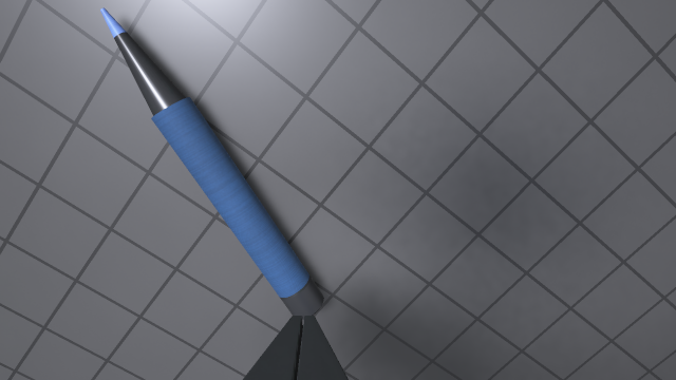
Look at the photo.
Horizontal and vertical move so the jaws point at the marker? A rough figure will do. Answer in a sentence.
Move 32 millimetres left and 37 millimetres up.
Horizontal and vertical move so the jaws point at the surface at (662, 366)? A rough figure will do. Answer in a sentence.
Move 174 millimetres right and 68 millimetres down.
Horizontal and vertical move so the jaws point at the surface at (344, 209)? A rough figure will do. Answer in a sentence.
Move 14 millimetres right and 19 millimetres up.
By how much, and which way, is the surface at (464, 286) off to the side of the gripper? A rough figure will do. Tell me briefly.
About 68 millimetres right.
